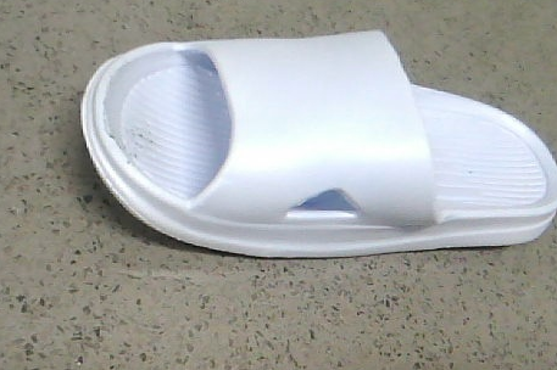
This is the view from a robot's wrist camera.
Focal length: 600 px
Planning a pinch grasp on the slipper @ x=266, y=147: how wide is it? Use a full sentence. The physical width of the slipper @ x=266, y=147 comes out to 0.090 m.
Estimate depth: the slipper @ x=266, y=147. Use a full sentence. Measured from the camera, the slipper @ x=266, y=147 is 0.213 m away.
